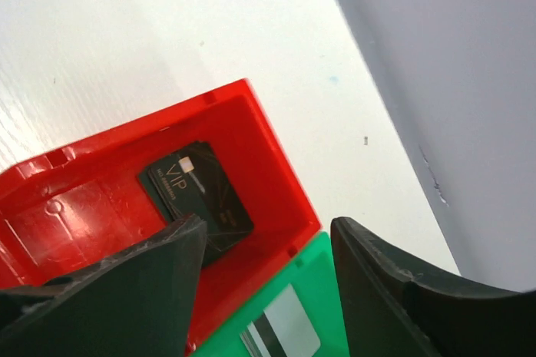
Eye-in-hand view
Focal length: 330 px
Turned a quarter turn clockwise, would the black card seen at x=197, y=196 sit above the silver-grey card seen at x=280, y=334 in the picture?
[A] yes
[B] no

A

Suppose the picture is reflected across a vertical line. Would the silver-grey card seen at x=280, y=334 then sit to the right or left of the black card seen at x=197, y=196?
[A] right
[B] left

B

